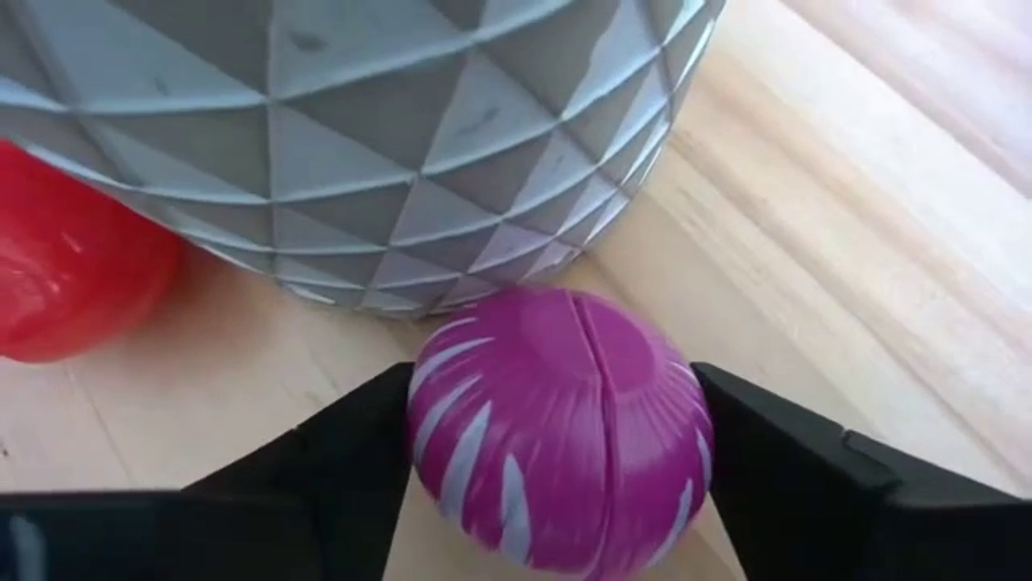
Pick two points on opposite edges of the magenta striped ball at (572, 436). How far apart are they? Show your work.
Actual size ~ 5.2 cm
Edges: (418, 359), (702, 501)
Size in the image = sqrt((702 - 418)**2 + (501 - 359)**2) = 318 px
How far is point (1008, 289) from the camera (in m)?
0.124
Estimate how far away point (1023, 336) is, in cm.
12.1
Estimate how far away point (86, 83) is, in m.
0.042
